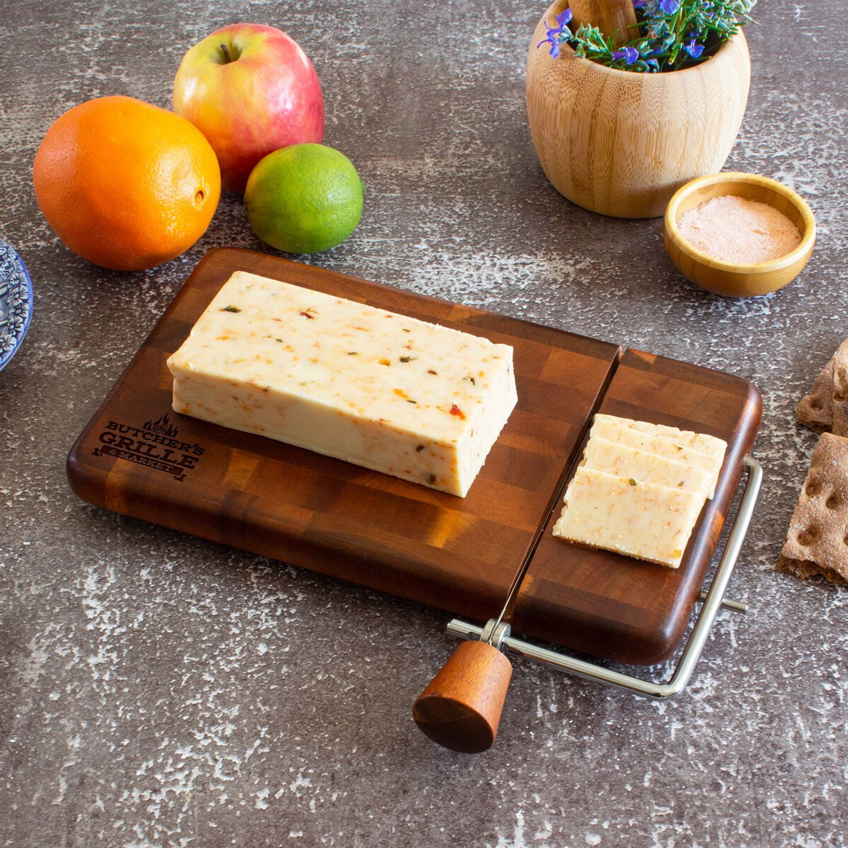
Input: Distance of the red apple seen at (248, 97) relative to the block of pepper jack cheese seen at (346, 381)? Answer in cm. Answer in JSON.
Output: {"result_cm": 19.2}
Input: is the small wooden bowl seen at (735, 271) nearer to camera compared to the spot at pixel (339, 715)
Answer in JSON.
Output: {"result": false}
Input: For this image, determine the depth of the green and yellow lime seen at (303, 199). Answer in cm. Answer in JSON.
Output: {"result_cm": 72.0}
Input: Find the real distance, not the image one, between the spot at pixel (40, 692) and the navel orange seen at (126, 183). Answer in cm. Answer in JSON.
Output: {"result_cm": 23.6}
Input: Need the camera-distance difference: the navel orange seen at (126, 183) minus the spot at pixel (796, 728). Answer in cm. Answer in JSON.
Output: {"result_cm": 9.4}
